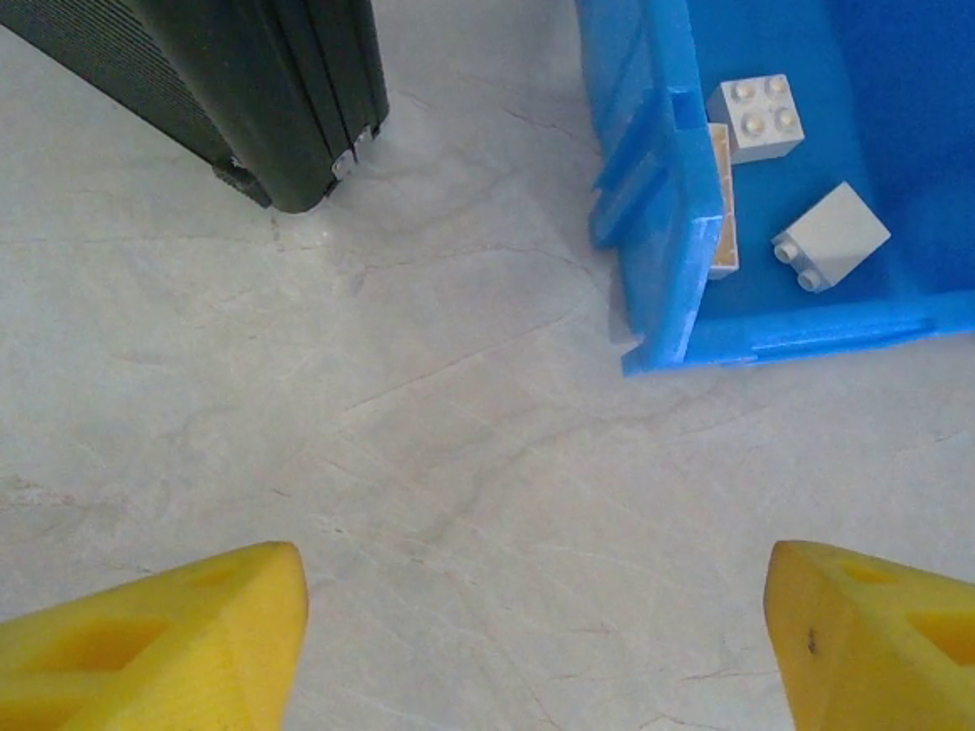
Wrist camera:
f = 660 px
(1) If the glossy blue plastic bin seen at x=921, y=39 were pushed a little toward the left edge of the frame, would it get farther from the centre? Return JSON.
Solution: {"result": "no"}
(2) Suppose the black case seen at x=226, y=31 gets nudged to the right in the picture; would it end up more centred? Return JSON.
Solution: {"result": "yes"}
